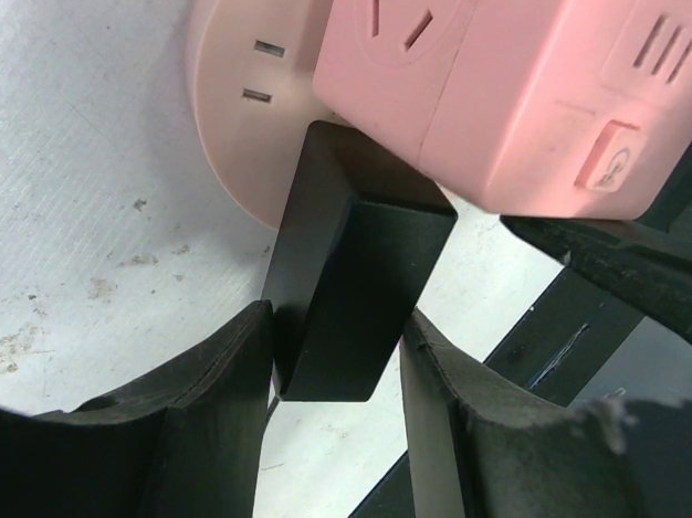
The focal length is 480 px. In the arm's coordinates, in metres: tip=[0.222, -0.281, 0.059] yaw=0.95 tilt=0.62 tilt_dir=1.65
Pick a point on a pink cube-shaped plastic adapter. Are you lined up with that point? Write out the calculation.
Pink cube-shaped plastic adapter: pixel (538, 92)
Going straight down, the gripper lands at: (335, 313)
Gap right in the picture: about 0.004 m
Gap up in the picture: about 0.075 m
Picture right, in the arm's axes = (cos(yaw), sin(yaw)) = (cos(0.95), sin(0.95)) = (0.582, 0.813)
Picture up, in the arm's axes = (-sin(yaw), cos(yaw)) = (-0.813, 0.582)
Move = gap right * picture right + gap up * picture up = 0.004 * (0.582, 0.813) + 0.075 * (-0.813, 0.582) = (-0.059, 0.047) m
Goal = tip + move = (0.222, -0.281) + (-0.059, 0.047) = (0.163, -0.234) m
Length of the move = sqrt((-0.059)^2 + 0.047^2) = 0.075 m
Lined up (within 0.02 m)? 0.075 >= 0.02, so no
